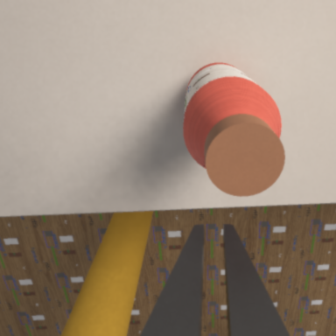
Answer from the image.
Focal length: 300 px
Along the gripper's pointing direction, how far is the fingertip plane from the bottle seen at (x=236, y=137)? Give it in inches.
Roughly 0.4 inches ahead of the tips.
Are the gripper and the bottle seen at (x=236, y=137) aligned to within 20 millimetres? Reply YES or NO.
NO
